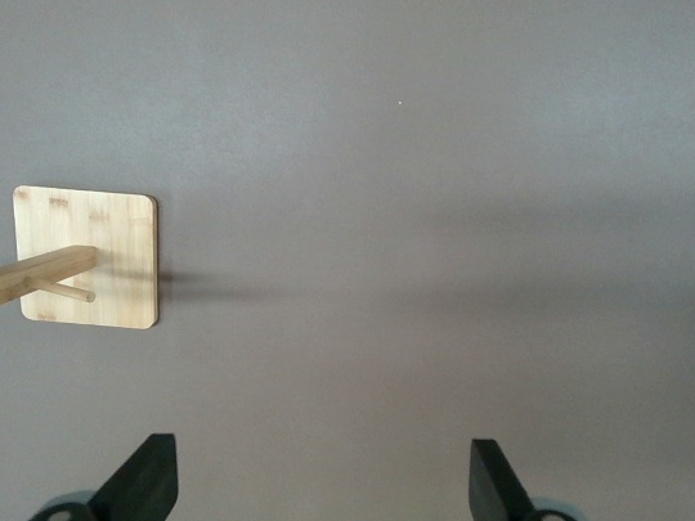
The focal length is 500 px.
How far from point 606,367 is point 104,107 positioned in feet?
2.187

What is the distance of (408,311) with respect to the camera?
59.9 centimetres

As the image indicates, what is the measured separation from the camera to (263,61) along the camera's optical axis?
0.551 metres

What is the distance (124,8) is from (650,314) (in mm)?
695

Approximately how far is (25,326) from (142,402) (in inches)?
6.67

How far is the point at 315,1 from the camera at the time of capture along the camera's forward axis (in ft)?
1.765

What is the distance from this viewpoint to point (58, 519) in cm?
10.5

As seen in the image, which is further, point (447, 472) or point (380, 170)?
point (447, 472)

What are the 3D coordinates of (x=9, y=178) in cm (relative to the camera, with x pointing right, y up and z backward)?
(-38.9, 9.5, -58.0)

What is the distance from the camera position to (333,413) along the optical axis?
626 millimetres

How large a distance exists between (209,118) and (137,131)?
8.3 centimetres

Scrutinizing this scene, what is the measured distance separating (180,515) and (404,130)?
574 mm

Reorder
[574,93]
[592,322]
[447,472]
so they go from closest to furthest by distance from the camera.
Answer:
[574,93] → [592,322] → [447,472]

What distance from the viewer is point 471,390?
616 mm

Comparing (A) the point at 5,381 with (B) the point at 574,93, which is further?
(A) the point at 5,381

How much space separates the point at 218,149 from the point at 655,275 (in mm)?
533

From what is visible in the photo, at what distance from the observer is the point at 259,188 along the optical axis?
1.890 ft

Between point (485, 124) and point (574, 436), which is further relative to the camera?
point (574, 436)

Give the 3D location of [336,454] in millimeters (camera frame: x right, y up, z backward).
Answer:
(-14, -252, -636)

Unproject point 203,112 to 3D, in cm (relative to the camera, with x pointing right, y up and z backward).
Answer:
(-15.9, 16.4, -56.2)

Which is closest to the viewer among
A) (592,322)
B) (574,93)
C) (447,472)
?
(574,93)

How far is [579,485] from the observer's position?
2.088 feet

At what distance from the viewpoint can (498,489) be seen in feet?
0.389
